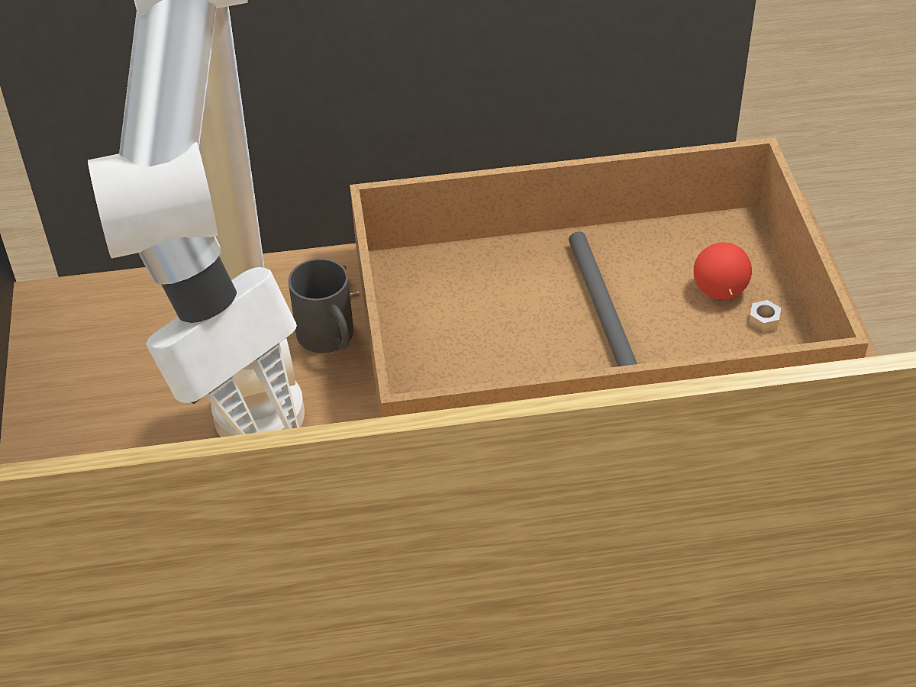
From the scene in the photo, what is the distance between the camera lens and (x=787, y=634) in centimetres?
174.6

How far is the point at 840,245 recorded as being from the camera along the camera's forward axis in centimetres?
311.2

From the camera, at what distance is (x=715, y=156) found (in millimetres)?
2098

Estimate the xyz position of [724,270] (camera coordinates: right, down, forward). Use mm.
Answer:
(354, -97, 1997)

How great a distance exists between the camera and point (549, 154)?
2.532 meters

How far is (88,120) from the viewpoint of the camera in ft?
7.705

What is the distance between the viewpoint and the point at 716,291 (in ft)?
6.605

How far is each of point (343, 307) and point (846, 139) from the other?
5.778 feet

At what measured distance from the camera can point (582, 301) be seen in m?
2.057

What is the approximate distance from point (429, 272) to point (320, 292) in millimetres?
166

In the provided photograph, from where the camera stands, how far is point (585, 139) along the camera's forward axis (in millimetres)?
2519

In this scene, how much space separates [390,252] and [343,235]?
482mm

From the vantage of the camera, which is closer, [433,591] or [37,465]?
[37,465]

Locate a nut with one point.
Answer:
(765, 311)

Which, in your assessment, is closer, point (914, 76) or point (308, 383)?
point (308, 383)

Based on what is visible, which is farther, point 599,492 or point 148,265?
point 599,492

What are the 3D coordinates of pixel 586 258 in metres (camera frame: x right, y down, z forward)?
(0.178, -0.118, 2.078)

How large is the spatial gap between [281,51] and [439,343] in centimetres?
59.1
